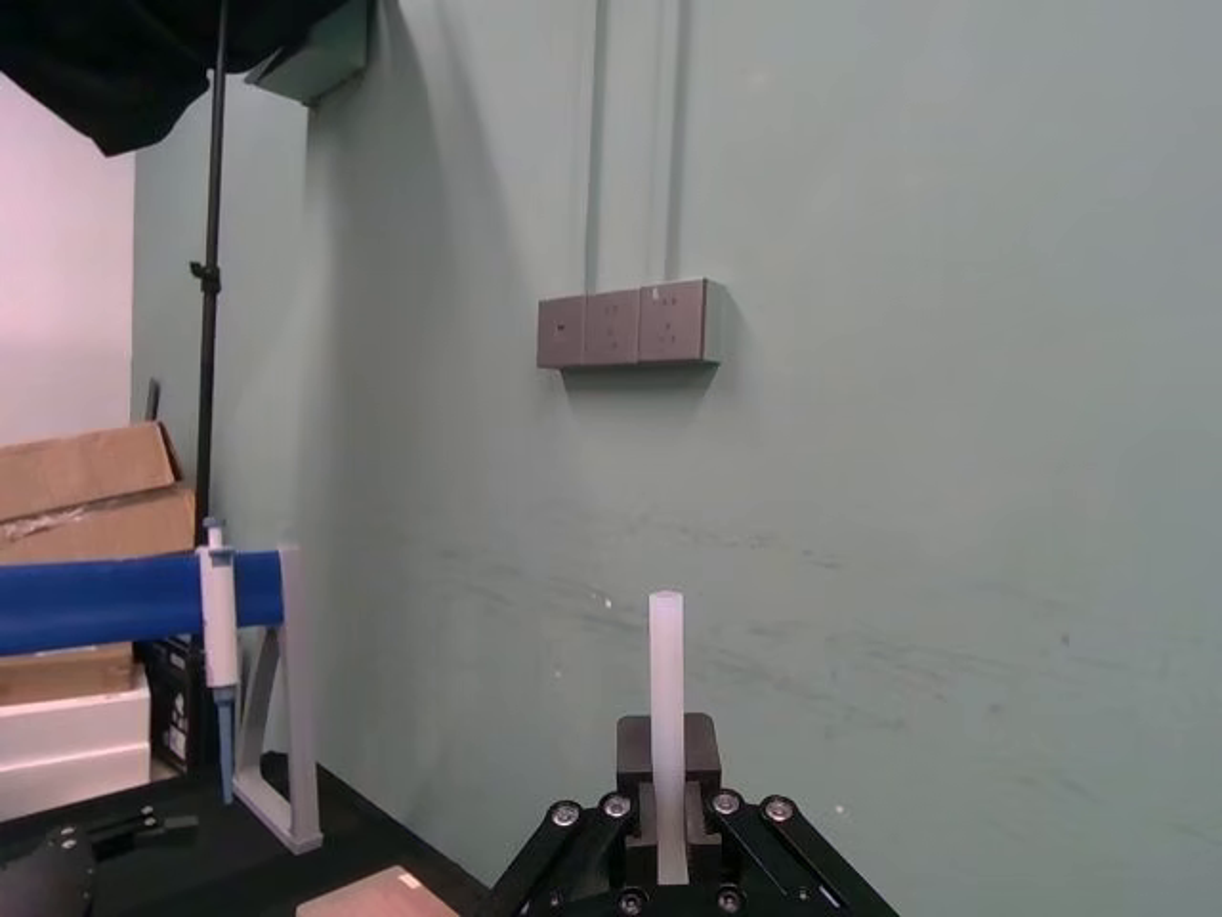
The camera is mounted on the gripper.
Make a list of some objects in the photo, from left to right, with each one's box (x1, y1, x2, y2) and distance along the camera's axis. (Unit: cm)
black cloth: [0, 0, 346, 155], 106.9 cm
blue roll: [0, 552, 283, 655], 57.8 cm
white foam box: [0, 671, 151, 820], 153.1 cm
cardboard box: [0, 422, 178, 522], 159.8 cm
black cloth: [0, 768, 487, 917], 65.9 cm
cardboard box: [0, 644, 134, 716], 153.4 cm
cardboard box: [0, 485, 195, 564], 171.4 cm
white stand: [235, 548, 323, 854], 69.6 cm
wall power socket: [537, 279, 729, 371], 80.9 cm

